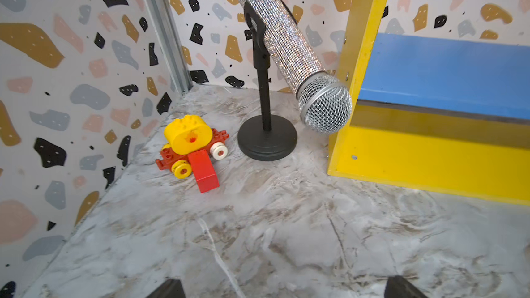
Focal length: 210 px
the glittery microphone at (x=290, y=42) depth along approach from fingertips: 17 centimeters
gripper-frame in-plane end effector move to the glittery microphone at (x=290, y=42): 0 centimeters to the right; 10 centimeters up
